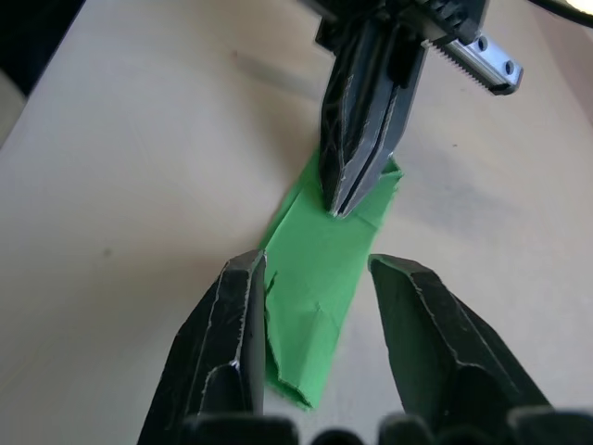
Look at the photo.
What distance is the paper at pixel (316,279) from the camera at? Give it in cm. approx. 12.7 centimeters
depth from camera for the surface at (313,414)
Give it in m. approx. 0.107 meters
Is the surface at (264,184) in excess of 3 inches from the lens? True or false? true
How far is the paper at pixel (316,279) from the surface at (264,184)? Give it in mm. approx. 41 millimeters
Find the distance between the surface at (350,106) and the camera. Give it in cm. approx. 13.2 centimeters
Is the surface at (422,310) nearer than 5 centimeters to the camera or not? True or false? false
